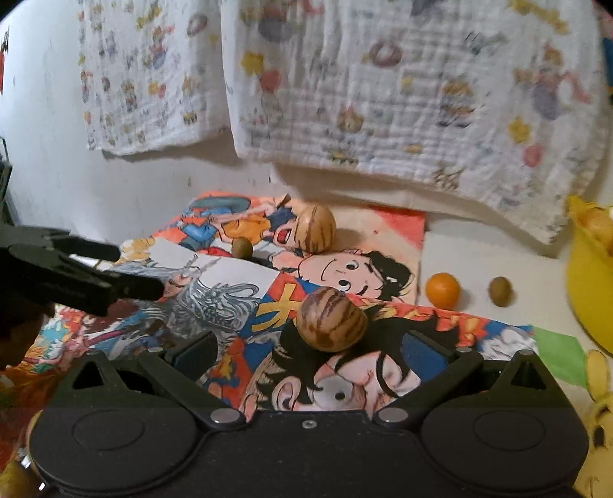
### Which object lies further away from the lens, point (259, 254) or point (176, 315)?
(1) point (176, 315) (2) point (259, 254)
(2)

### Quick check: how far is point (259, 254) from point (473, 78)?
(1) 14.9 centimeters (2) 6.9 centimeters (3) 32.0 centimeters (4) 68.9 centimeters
(3)

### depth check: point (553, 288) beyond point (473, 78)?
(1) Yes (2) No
(1)

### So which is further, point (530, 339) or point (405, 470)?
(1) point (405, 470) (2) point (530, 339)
(2)

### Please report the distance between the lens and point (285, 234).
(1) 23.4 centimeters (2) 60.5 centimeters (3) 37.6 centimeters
(3)

